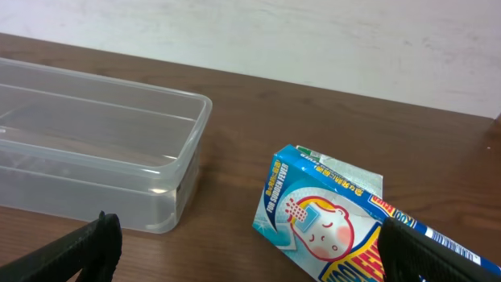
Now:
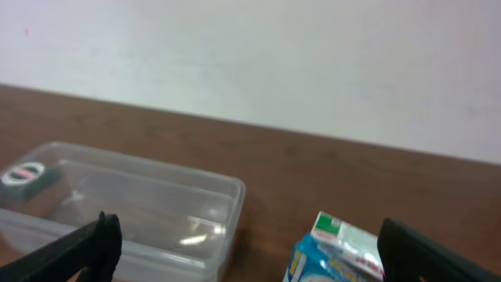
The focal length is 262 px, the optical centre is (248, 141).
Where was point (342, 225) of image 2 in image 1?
[322, 156]
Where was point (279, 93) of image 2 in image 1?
[250, 29]
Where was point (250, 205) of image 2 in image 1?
[218, 142]
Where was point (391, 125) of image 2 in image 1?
[368, 70]
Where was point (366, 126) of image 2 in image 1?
[343, 70]
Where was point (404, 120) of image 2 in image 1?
[381, 65]
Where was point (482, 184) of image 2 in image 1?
[452, 130]
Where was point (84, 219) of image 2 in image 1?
[5, 153]
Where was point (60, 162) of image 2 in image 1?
out of view
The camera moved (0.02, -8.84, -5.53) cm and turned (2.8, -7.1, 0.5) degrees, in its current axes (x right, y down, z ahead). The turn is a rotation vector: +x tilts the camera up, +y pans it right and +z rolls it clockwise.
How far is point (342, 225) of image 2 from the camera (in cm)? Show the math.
In image 1: (322, 156)
Lens distortion: small
Without the rotation = (322, 156) rotated by (-2.8, 7.1, -0.5) degrees = (359, 169)
Disparity in y = 169 - 225 = -56 px
Pixels from centre = 169 - 141 = 28 px
Depth = (focal length · move down - pixels from centre · move ahead) / disparity = (262 · (-8.84) - 28 · (-5.53)) / (-56) = (-2316.08 - (-154.84)) / (-56) = -2161.24 / (-56) = 38.6 cm
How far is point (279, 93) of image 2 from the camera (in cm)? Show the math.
In image 1: (250, 29)
Lens distortion: small
Without the rotation = (250, 29) rotated by (-2.8, 7.1, -0.5) degrees = (281, 43)
Disparity in y = 43 - 93 = -50 px
Pixels from centre = 43 - 141 = -98 px
Depth = (focal length · move down - pixels from centre · move ahead) / disparity = (262 · (-8.84) - (-98) · (-5.53)) / (-50) = (-2316.08 - 541.94) / (-50) = -2858.02 / (-50) = 57.2 cm
